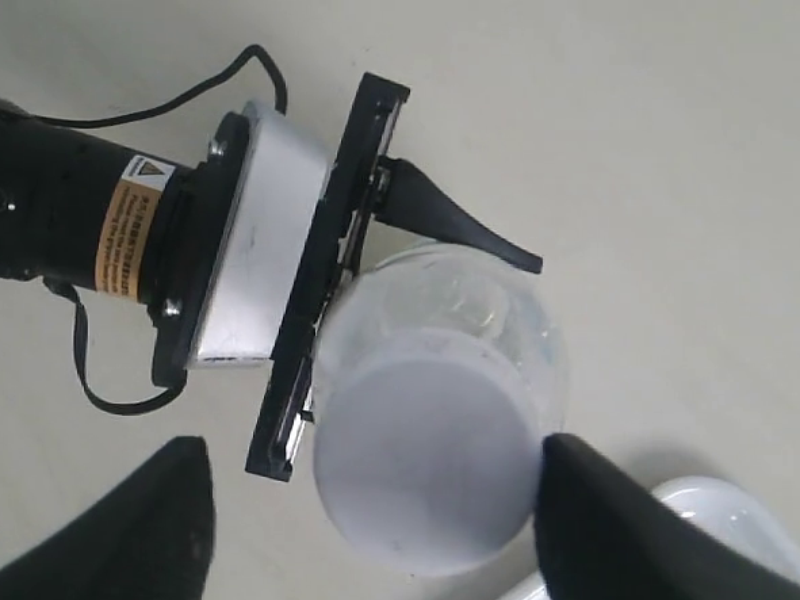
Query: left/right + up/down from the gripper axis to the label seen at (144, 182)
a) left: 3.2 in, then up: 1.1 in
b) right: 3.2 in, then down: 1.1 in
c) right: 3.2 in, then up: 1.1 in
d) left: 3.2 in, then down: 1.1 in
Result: a) left: 3.2 in, then up: 1.1 in
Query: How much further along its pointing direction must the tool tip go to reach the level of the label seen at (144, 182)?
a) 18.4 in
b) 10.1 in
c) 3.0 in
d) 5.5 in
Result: d) 5.5 in
